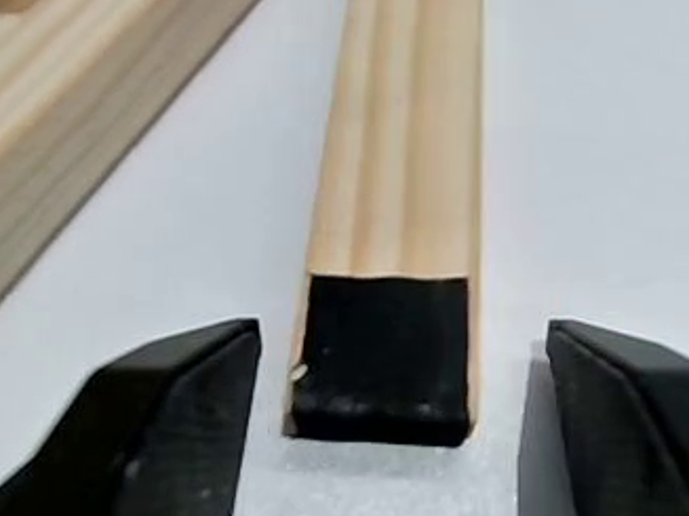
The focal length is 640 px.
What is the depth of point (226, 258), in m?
0.117
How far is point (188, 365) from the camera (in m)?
0.077
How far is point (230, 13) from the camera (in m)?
0.146
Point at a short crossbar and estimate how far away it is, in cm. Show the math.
Pixel: (401, 114)
Edge pixels: (327, 131), (480, 146)
Size in pixels = √((480 - 327)² + (146 - 131)²) = 154 px
True size ≈ 2.8 cm
Depth = focal length · true size / size in pixels = 640 · 2.8 / 154 = 11.6 cm
